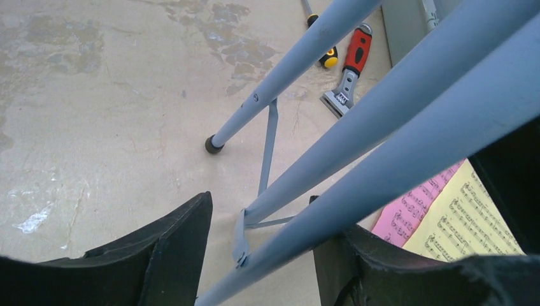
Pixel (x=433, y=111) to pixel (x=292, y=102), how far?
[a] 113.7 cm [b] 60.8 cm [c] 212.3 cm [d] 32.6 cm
[d] 32.6 cm
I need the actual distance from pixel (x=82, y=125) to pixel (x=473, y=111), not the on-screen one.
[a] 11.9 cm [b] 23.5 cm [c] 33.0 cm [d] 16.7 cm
[c] 33.0 cm
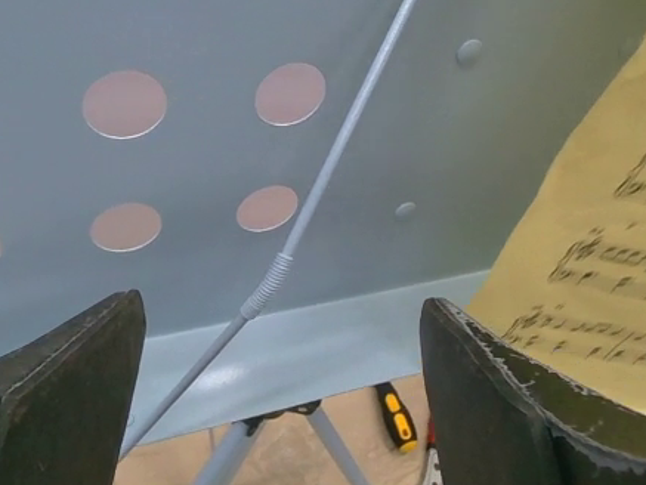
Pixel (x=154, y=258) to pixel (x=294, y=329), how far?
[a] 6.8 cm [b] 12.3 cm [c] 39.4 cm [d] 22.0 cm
[a] 6.8 cm
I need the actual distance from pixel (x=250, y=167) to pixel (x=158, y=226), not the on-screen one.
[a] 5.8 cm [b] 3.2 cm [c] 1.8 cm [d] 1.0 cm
[b] 3.2 cm
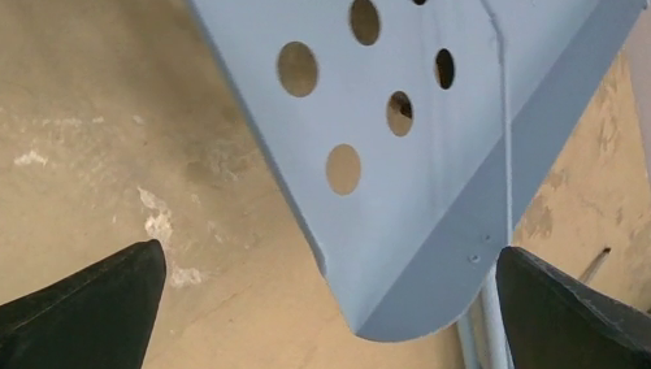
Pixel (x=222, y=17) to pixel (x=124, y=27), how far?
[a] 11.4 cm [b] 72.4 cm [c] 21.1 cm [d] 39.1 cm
[a] 11.4 cm
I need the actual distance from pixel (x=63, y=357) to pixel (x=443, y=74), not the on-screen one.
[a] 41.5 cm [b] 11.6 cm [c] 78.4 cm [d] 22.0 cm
[d] 22.0 cm
